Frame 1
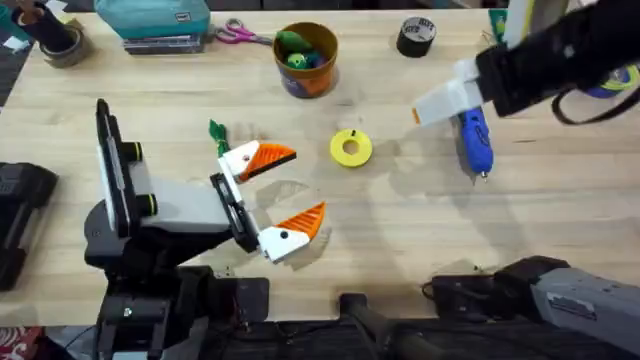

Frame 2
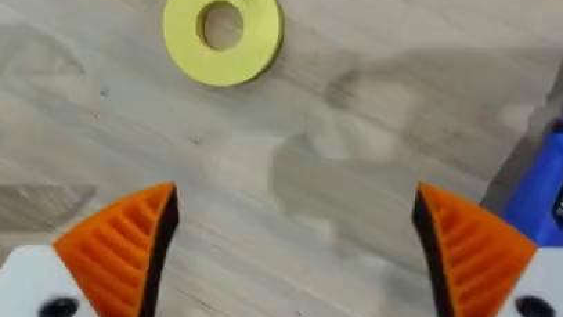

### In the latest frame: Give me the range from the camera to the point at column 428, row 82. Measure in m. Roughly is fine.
0.38m

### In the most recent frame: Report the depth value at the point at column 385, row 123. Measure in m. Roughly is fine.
0.39m

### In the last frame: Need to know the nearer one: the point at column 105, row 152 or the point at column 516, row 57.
The point at column 516, row 57

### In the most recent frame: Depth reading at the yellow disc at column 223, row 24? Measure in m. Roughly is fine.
0.39m

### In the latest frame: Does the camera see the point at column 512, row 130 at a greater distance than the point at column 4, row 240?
Nope

